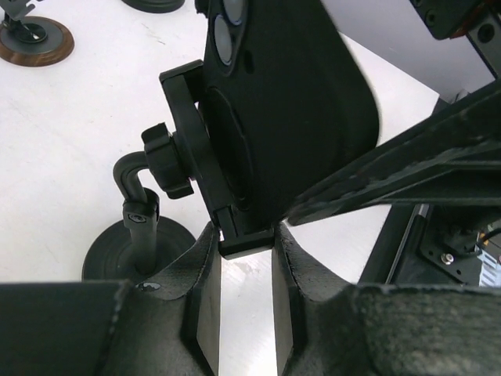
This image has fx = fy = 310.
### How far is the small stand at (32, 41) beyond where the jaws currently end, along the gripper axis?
31.9 cm

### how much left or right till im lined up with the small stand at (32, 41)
28.3 cm to the left

